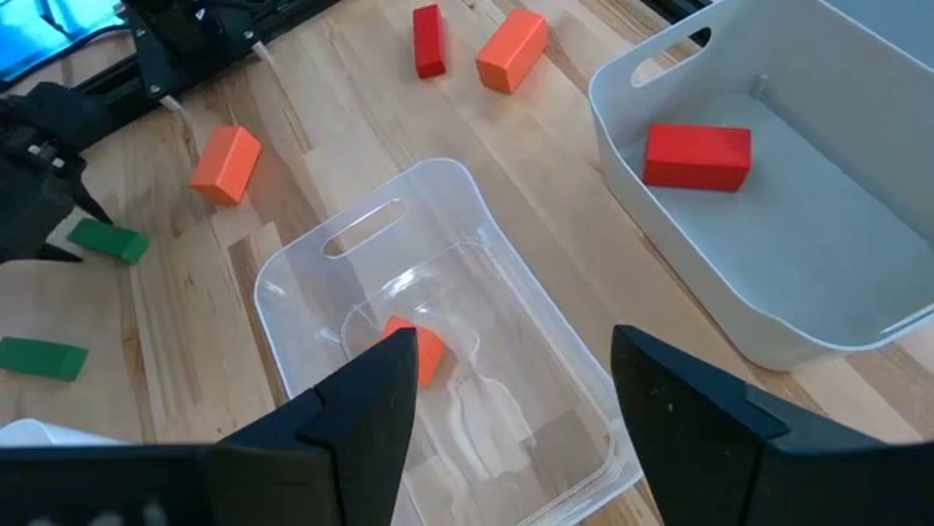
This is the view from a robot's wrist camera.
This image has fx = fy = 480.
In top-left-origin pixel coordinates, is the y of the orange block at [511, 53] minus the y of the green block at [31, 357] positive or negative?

negative

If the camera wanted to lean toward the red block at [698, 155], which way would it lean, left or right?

right

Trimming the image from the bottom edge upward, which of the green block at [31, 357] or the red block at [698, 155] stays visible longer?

the red block

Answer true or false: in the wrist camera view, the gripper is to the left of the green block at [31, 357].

false

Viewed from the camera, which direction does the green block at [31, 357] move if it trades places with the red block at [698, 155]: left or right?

right

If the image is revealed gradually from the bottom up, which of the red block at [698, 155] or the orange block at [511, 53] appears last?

the orange block

